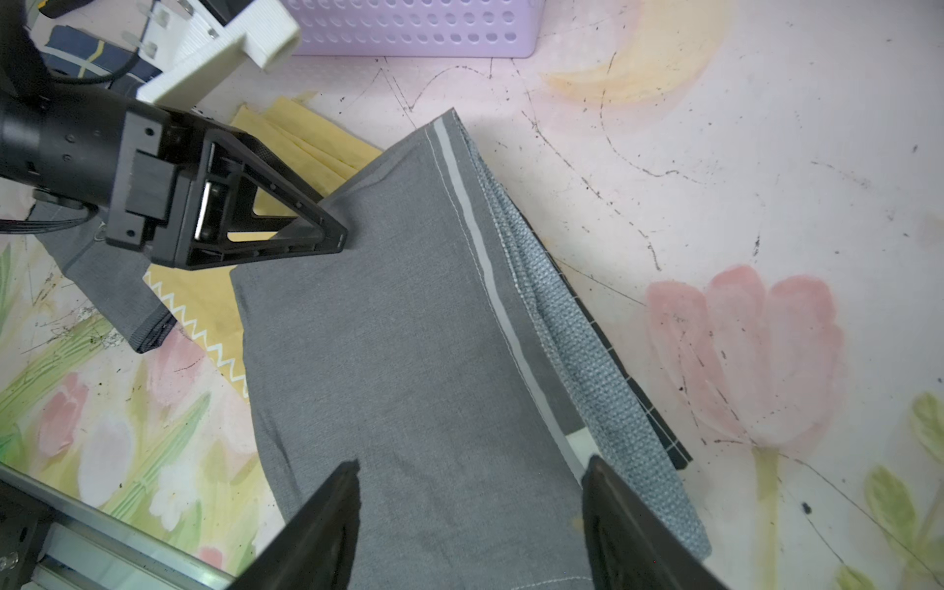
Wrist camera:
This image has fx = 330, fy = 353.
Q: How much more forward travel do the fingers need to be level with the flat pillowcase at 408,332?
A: 11.3cm in the pointing direction.
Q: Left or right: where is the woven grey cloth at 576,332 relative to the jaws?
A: Right.
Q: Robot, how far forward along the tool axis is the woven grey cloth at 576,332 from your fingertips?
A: Still 9.6cm.
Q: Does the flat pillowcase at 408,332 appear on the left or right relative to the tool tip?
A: Left, judging by the image.
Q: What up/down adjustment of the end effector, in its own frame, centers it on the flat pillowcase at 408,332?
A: It's 2.8cm down in the gripper's frame.
